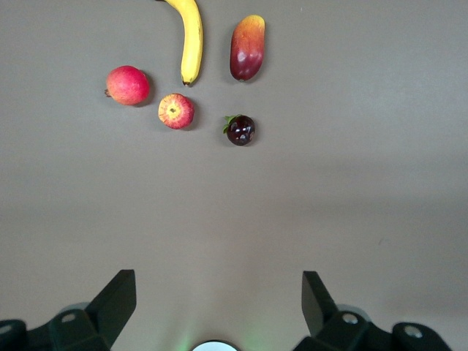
Would the banana have a bigger row number than the dark maroon fruit at pixel column 239, row 128 in an image array where row 0 is the top? no
If y coordinates were measured upward from the bottom edge of the photo, which of the banana or the dark maroon fruit at pixel column 239, row 128 would have the larger y? the banana
